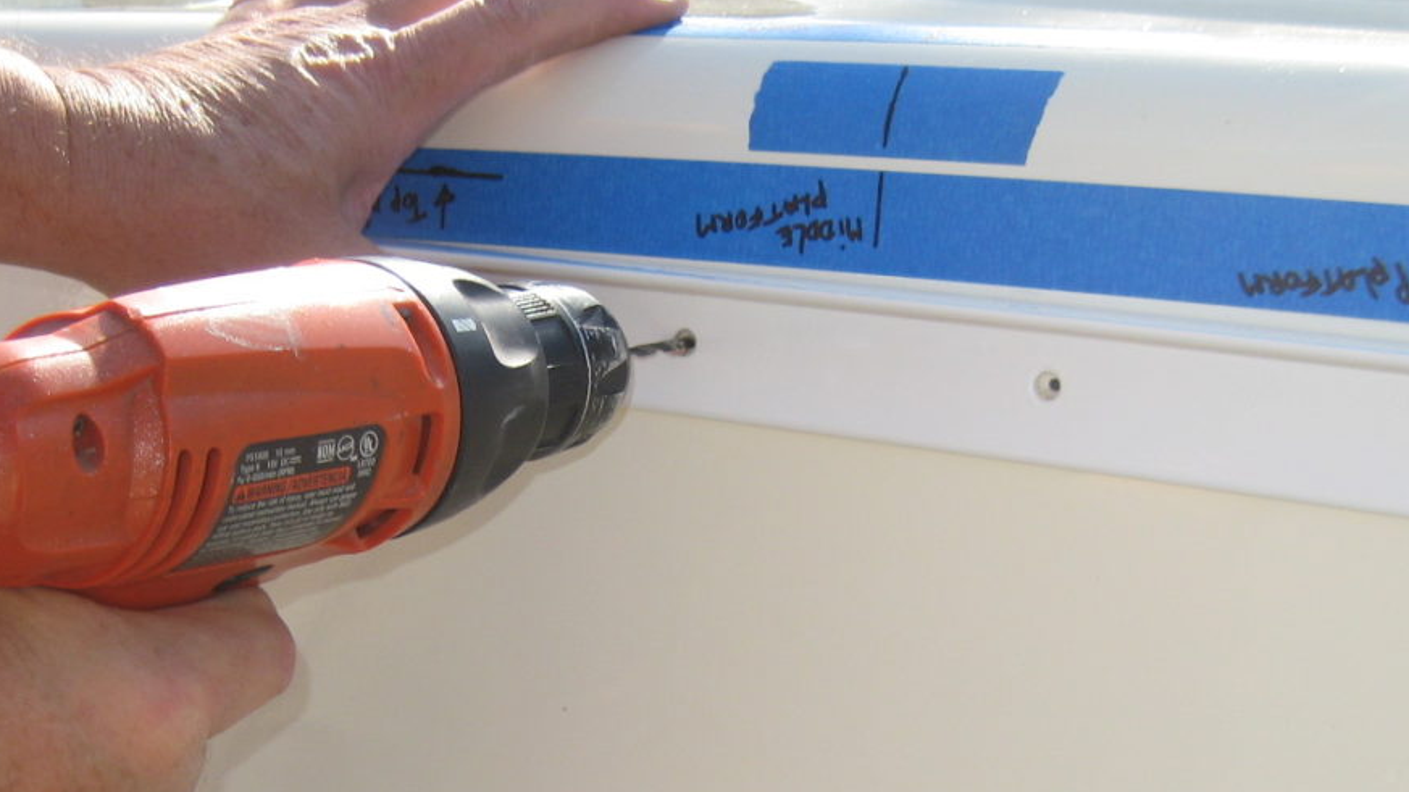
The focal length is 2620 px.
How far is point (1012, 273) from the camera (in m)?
0.523
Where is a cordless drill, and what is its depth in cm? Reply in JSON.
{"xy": [104, 520], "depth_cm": 46.0}
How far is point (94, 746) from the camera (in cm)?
48.9
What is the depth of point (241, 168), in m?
0.569
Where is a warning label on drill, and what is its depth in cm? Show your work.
Position in the image: (294, 494)
Endpoints: (186, 562), (381, 437)
Size in the image = sqrt((381 - 186)^2 + (562 - 437)^2) = 232 px
Physical size ≈ 4.3 cm
Depth = focal length * physical size / size in the image = 2620 * 4.3 / 232 = 48.6 cm
